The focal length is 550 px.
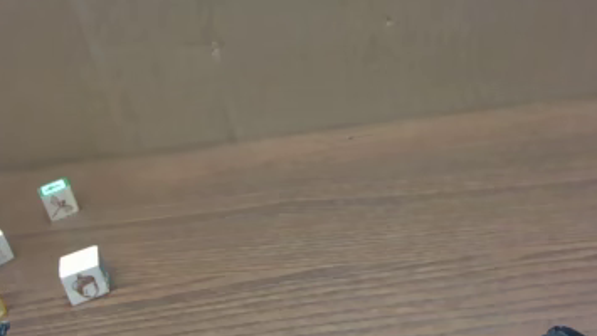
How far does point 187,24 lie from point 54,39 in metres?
0.163

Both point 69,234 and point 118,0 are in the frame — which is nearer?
point 69,234

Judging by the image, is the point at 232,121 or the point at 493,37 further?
the point at 232,121

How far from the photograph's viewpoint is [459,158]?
51.7 centimetres

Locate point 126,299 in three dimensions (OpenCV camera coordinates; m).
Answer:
(-0.132, 0.101, 0.416)

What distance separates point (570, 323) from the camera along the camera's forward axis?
32.3cm

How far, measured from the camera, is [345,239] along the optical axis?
43.6cm

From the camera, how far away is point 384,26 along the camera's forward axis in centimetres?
57.3

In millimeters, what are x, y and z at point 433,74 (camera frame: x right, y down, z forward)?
(145, -101, 594)

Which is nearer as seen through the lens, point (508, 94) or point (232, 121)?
point (508, 94)

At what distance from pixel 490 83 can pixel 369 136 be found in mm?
142

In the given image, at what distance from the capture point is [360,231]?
44.2 centimetres

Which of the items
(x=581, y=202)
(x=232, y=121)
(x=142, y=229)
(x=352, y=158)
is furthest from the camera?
(x=232, y=121)

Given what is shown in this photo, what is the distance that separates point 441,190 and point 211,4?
0.310 m

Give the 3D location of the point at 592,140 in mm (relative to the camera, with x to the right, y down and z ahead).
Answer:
(267, -26, 505)

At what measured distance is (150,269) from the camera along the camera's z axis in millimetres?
445

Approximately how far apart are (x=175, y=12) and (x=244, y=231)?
0.266 metres

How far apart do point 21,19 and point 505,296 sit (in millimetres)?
578

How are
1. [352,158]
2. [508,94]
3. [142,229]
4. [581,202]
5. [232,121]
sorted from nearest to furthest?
[581,202] < [142,229] < [352,158] < [508,94] < [232,121]

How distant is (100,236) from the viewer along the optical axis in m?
0.511

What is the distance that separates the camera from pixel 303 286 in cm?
39.5

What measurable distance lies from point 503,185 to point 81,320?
1.158 ft

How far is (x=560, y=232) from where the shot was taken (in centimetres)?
39.7
